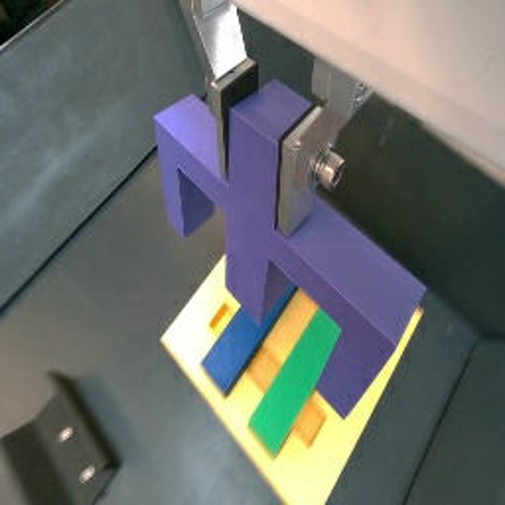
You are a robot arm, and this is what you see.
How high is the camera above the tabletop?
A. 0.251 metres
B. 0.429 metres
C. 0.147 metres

B

